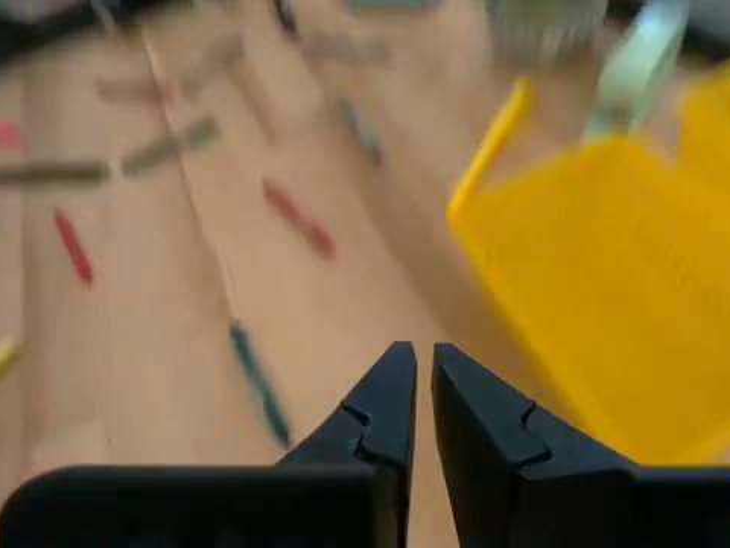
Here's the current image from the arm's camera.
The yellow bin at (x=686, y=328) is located 20.8 cm from the end effector's fingertips.
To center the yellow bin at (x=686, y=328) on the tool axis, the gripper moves 14.7 cm right and 5.9 cm down.
